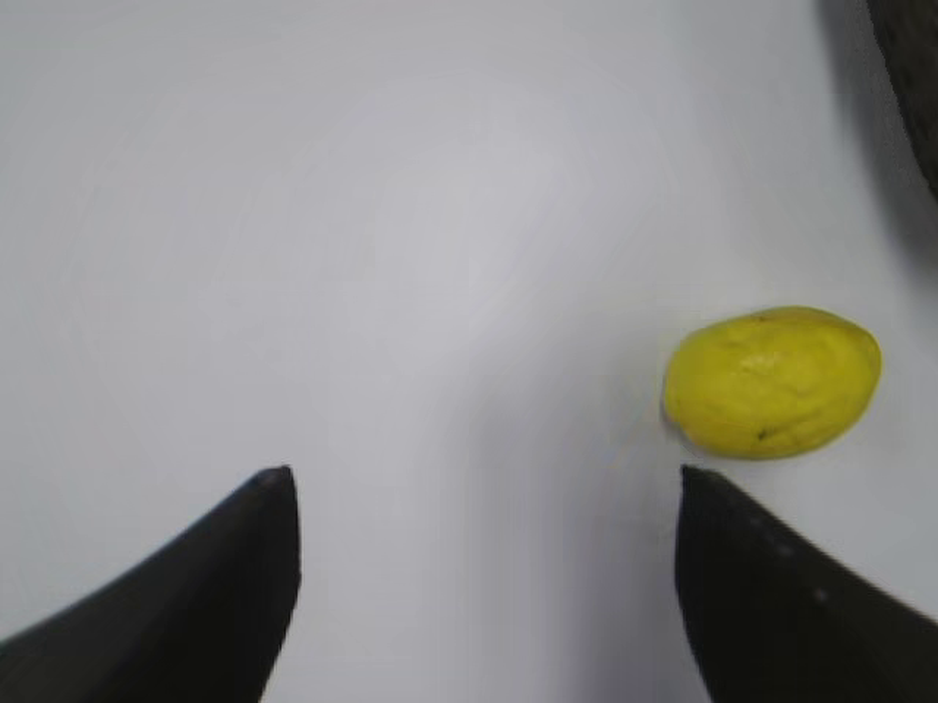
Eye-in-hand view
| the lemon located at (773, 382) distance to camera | 27.7 cm |
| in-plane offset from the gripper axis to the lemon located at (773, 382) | right by 11.2 cm, then down by 4.3 cm |
